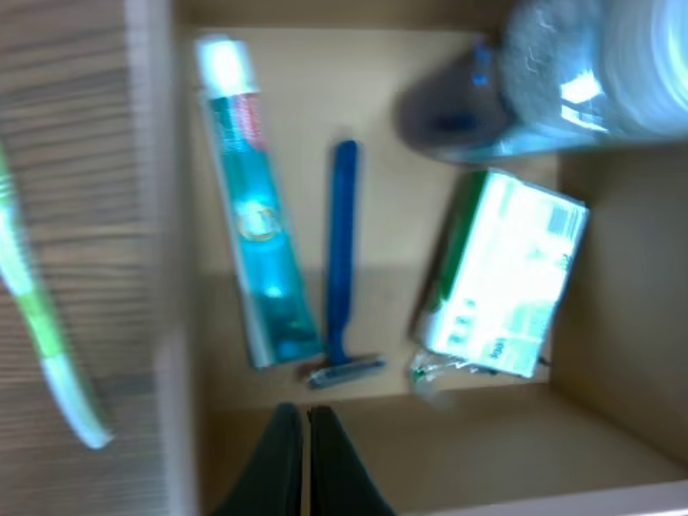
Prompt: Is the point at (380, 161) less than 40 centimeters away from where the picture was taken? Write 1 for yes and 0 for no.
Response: 1

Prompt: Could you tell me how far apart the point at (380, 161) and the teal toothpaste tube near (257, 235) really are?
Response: About 7.0 centimeters.

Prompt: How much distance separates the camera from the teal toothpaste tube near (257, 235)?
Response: It's roughly 20.2 centimeters from the lens.

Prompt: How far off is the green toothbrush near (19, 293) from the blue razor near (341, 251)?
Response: I get 14.9 centimeters.

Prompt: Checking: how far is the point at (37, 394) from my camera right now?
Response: I'd say 20.6 centimeters.

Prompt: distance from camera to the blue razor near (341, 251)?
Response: Roughly 22.5 centimeters.

